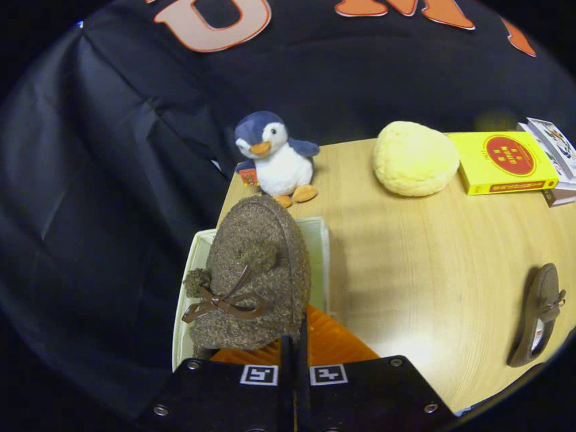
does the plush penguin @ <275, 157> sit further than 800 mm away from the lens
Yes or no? no
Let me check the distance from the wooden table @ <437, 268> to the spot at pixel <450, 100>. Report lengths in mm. 493 mm
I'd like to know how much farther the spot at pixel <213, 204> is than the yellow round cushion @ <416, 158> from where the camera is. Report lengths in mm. 541 mm
